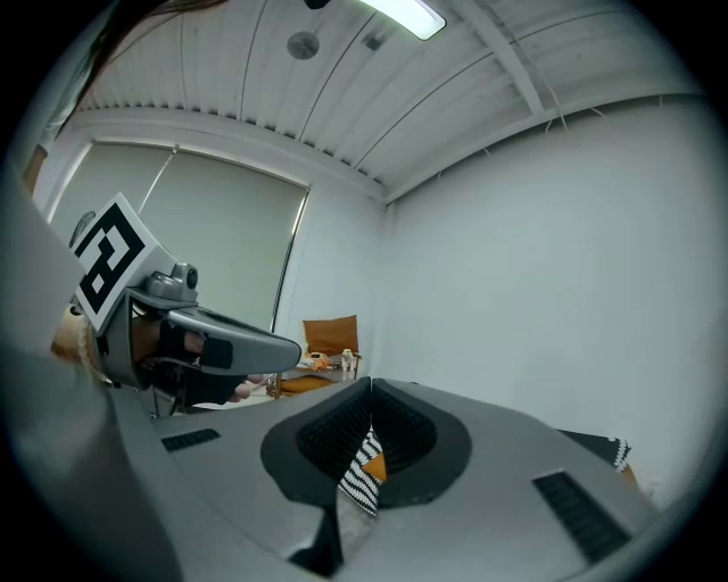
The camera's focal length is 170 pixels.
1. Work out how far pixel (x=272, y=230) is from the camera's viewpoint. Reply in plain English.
About 172 cm.
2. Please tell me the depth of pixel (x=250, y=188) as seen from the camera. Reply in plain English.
Around 160 cm.
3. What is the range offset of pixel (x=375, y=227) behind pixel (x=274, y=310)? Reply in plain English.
About 62 cm further away.
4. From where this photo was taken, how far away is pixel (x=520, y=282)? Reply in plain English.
About 95 cm from the camera.
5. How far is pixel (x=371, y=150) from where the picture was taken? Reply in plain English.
Roughly 175 cm.
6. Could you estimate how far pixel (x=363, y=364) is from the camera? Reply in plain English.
196 cm, roughly.
